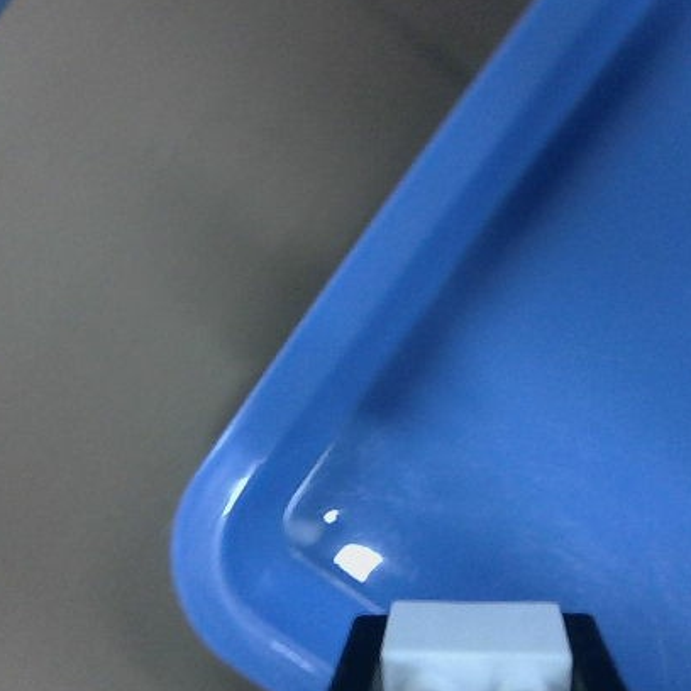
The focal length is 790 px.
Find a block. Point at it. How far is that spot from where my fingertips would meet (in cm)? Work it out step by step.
Where the fingertips would meet: pixel (476, 654), depth: about 16.0 cm
Block: pixel (476, 674), depth: about 13.1 cm
Ahead = object depth - fingertip depth = 13.1 - 16.0 = -2.9 cm
Right of the fingertips: about -0.2 cm
Down from the fingertips: about -0.7 cm
Straight-line distance = sqrt(ahead^2 + right^2 + down^2) = sqrt((-2.9)^2 + (-0.2)^2 + (-0.7)^2) = 3.0 cm
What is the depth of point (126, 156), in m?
0.230
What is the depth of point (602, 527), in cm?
24.0
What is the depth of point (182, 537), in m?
0.202
